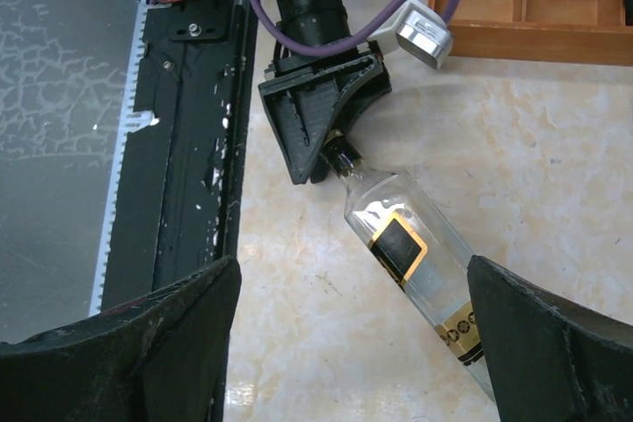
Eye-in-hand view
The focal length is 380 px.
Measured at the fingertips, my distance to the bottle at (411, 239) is 153mm.
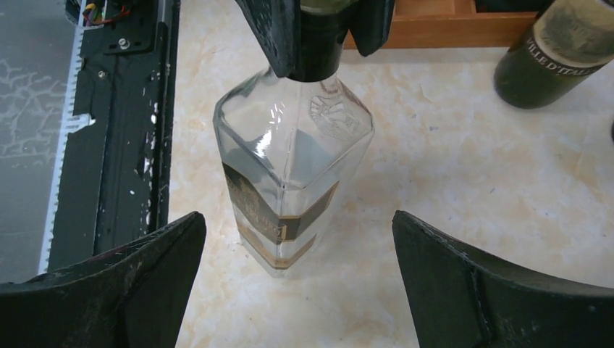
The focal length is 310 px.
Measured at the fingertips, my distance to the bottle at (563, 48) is 275mm.
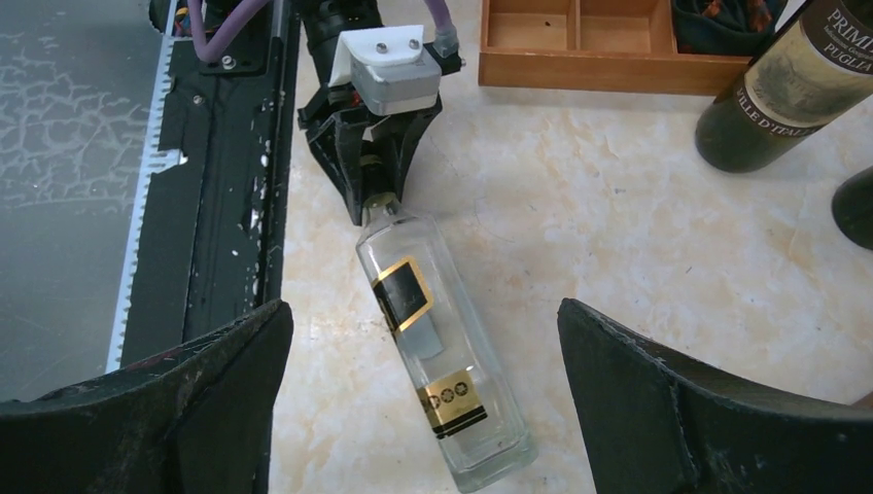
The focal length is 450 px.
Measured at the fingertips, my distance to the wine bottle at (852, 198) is 425mm.
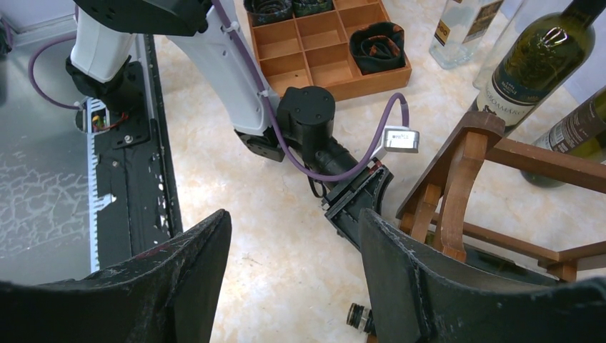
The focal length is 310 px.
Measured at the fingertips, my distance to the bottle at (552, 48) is 378mm.
